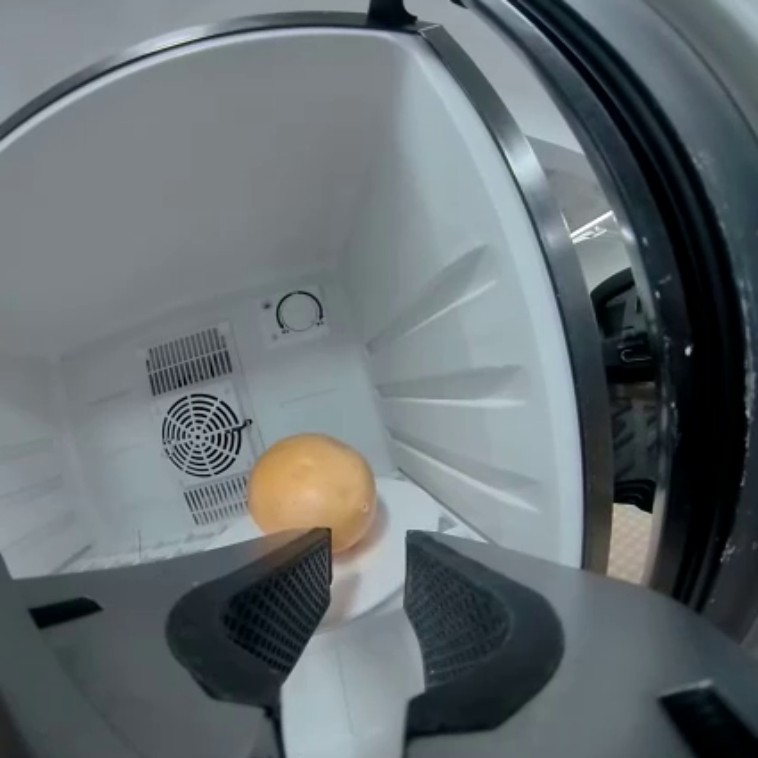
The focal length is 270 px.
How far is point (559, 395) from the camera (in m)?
0.075
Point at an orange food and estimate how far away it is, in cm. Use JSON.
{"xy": [309, 482], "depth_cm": 12.6}
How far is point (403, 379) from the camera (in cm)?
18.3
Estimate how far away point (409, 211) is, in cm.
11.1
